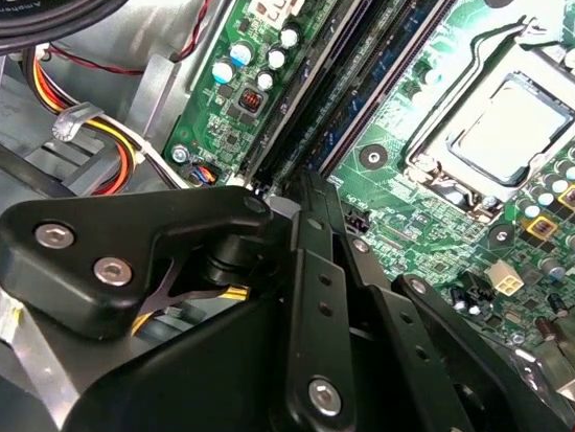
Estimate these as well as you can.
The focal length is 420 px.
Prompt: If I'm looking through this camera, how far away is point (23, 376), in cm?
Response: Estimated at 7.9 cm.

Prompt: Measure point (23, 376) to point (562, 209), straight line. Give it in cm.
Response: Looks like 21.1 cm.

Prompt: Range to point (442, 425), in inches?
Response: About 2.7 in.

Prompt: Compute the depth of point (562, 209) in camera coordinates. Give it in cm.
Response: Depth: 18.8 cm.

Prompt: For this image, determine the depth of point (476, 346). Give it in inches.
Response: Its depth is about 4.1 in.

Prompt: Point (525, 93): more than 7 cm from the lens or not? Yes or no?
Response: yes

